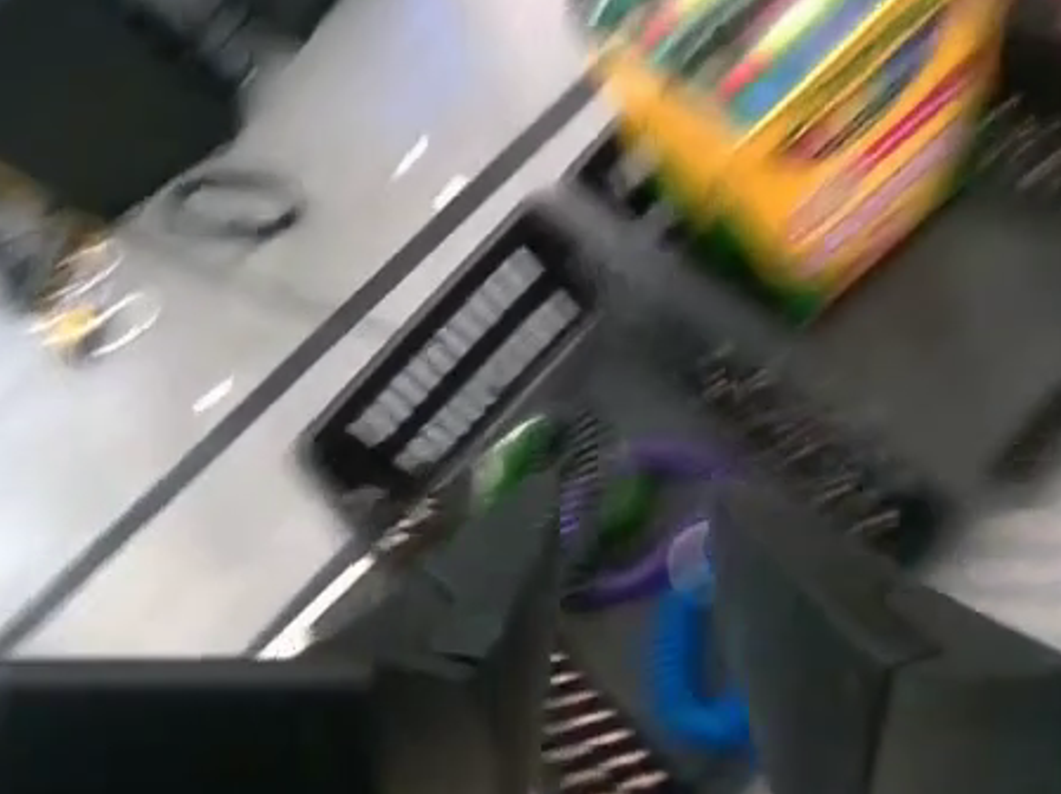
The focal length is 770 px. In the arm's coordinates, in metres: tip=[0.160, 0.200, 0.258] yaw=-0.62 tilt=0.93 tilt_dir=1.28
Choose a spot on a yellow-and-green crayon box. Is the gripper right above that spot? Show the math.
Yellow-and-green crayon box: pixel (792, 67)
Spot straight below the gripper: (786, 656)
Gap right in the picture ≈ 0.033 m
Gap up in the picture ≈ 0.101 m
Picture right, in the arm's axes = (cos(yaw), sin(yaw)) = (cos(-0.62), sin(-0.62)) = (0.814, -0.581)
Picture up, in the arm's axes = (-sin(yaw), cos(yaw)) = (0.581, 0.814)
Move = gap right · picture right + gap up · picture up = 0.033 · (0.814, -0.581) + 0.101 · (0.581, 0.814) = (0.086, 0.063) m
Goal = tip + move = (0.160, 0.200) + (0.086, 0.063) = (0.246, 0.263) m
Distance to move = √(0.086² + 0.063²) = 0.107 m
Lined up (within 0.02 m)? 0.107 ≥ 0.02, so no
